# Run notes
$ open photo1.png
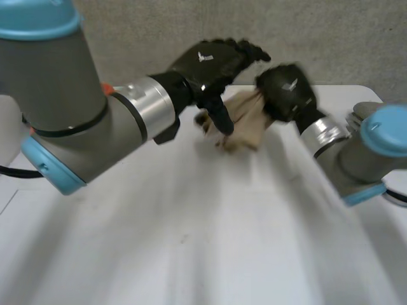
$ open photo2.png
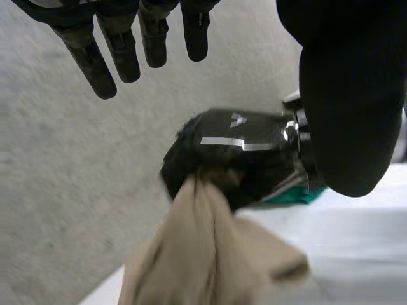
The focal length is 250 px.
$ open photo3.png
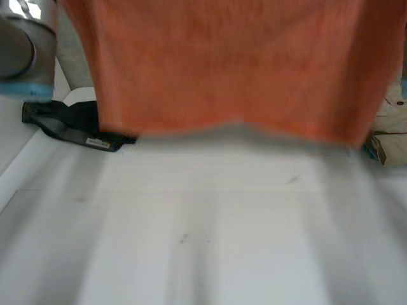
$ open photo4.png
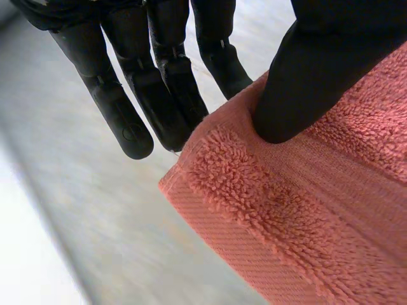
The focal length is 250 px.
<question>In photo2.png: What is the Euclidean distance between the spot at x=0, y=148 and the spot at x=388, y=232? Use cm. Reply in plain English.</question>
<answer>It comes to 74.2 cm.</answer>
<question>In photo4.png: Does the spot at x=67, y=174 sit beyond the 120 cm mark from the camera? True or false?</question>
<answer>False.</answer>
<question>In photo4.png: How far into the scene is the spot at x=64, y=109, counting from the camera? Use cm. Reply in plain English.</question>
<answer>78.1 cm from the camera.</answer>
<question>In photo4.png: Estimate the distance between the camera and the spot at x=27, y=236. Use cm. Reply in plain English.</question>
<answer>It's 61.7 cm away.</answer>
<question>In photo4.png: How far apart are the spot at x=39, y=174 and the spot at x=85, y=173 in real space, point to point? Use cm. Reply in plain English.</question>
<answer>Close to 15.4 cm.</answer>
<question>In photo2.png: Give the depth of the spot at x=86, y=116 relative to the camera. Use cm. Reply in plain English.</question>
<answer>I'd estimate 66.5 cm.</answer>
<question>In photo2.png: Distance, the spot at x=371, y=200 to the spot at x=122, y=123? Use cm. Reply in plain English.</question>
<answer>~65.3 cm</answer>
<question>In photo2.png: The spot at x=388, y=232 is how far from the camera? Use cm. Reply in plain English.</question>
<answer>39.8 cm, roughly.</answer>
